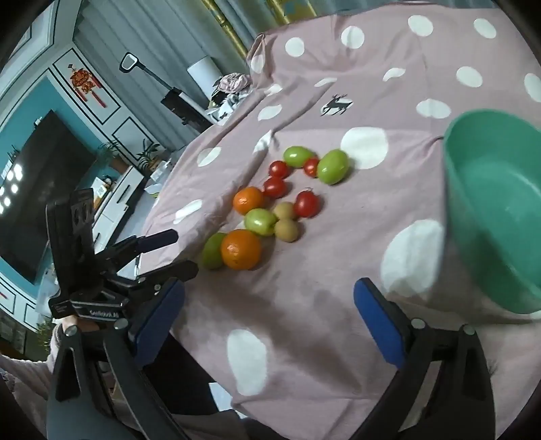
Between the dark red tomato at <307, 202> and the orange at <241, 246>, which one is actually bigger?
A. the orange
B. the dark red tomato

A. the orange

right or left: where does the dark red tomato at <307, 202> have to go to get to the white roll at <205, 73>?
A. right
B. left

B. left

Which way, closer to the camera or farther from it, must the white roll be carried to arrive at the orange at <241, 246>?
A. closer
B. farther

A. closer

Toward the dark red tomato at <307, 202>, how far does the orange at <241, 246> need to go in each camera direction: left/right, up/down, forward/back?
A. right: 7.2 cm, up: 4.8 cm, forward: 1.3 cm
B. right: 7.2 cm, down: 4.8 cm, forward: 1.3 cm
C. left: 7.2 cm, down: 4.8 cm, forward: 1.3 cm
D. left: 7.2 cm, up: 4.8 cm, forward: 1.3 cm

A. right: 7.2 cm, up: 4.8 cm, forward: 1.3 cm

